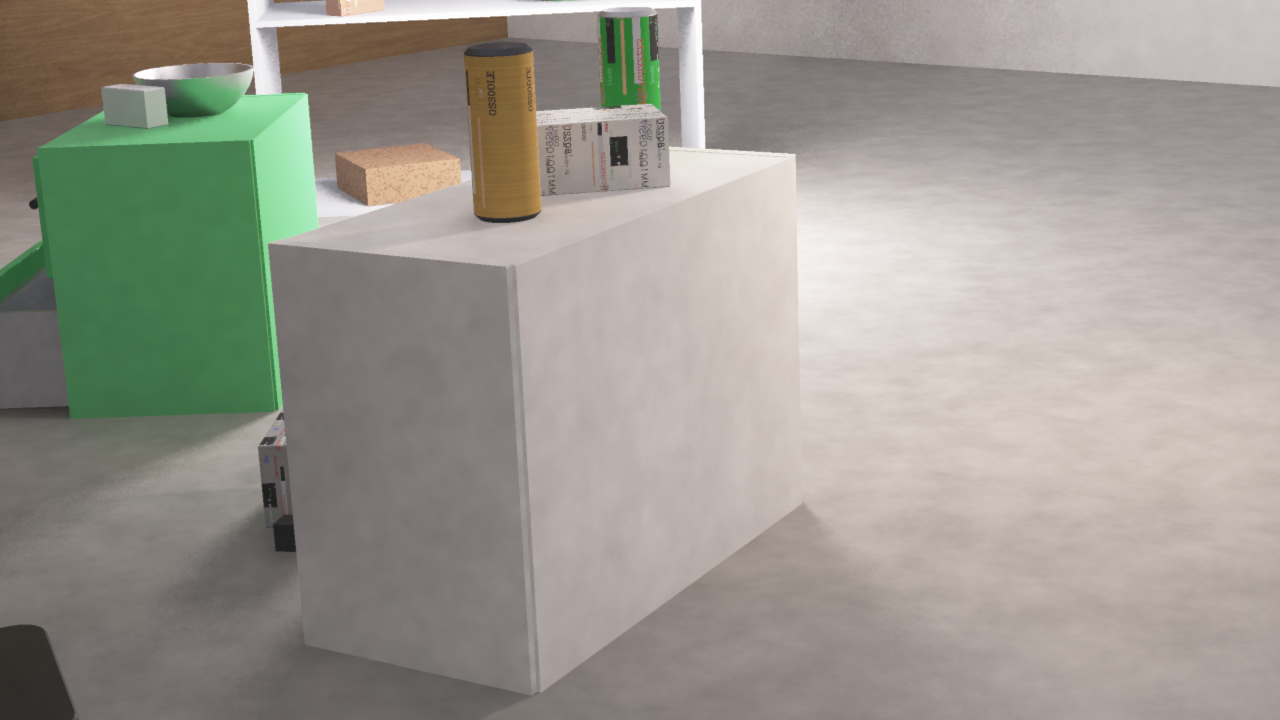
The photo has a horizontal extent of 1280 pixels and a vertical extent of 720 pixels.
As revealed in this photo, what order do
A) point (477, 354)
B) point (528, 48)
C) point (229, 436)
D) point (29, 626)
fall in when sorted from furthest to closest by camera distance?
point (229, 436) > point (29, 626) > point (528, 48) > point (477, 354)

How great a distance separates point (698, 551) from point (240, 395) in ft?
2.381

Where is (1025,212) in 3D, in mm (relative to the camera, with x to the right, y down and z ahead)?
(593, -227, 3069)

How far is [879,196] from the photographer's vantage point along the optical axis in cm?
323.2

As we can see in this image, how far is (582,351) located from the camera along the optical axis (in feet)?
4.900

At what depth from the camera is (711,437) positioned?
5.545 feet

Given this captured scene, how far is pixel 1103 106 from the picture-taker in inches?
158.09

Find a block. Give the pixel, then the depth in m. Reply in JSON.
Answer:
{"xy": [134, 106], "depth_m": 2.241}

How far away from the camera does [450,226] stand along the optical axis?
1.541 meters

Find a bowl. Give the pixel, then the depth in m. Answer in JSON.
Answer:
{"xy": [199, 90], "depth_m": 2.269}

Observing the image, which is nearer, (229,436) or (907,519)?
(907,519)

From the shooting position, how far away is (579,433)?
1502 mm

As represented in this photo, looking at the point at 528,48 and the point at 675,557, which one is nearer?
the point at 528,48

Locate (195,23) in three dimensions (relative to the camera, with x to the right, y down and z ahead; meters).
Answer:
(-1.064, -0.806, 4.776)

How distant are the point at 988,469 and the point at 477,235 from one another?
0.661 m

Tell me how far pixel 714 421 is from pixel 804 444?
35.6 cm

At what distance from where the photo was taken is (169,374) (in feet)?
7.232

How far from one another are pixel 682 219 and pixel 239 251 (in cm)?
73.0

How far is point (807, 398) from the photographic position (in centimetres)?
218.3
